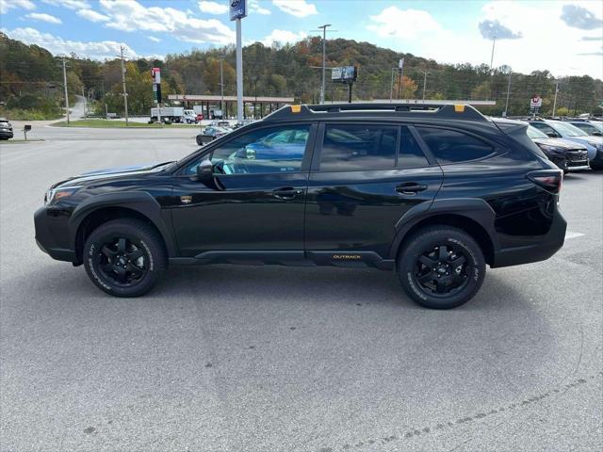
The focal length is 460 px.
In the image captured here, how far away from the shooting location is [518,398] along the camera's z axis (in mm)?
2865

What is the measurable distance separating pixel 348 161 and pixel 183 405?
240 cm

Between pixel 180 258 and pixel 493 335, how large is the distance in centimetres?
280

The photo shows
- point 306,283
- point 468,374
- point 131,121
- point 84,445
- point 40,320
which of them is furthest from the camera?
point 131,121

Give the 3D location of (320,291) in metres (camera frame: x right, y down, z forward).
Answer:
(0.19, 0.66, 4.61)

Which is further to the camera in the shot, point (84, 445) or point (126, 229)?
point (126, 229)

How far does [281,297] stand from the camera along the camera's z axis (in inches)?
176

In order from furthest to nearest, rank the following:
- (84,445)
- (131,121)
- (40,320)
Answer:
(131,121) > (40,320) > (84,445)

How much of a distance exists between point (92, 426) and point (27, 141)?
29.9 m

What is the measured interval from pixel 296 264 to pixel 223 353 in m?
1.15

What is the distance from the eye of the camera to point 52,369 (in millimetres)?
3152

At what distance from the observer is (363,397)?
2.86 meters

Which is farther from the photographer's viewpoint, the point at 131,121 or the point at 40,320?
the point at 131,121

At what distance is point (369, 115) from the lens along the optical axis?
4.15 metres

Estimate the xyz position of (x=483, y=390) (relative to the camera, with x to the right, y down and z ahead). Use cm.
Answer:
(117, 106, 295)

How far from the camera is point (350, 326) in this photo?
3.84 meters

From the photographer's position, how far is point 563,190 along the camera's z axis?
11086 millimetres

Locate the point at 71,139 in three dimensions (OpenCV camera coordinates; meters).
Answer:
(-16.51, -6.18, 32.81)

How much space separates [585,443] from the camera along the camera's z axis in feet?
8.10

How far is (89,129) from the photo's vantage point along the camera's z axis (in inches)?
2068

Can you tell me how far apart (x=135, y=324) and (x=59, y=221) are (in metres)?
1.33

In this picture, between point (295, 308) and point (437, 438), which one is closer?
point (437, 438)

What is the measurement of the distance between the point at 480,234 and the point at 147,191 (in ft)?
9.99
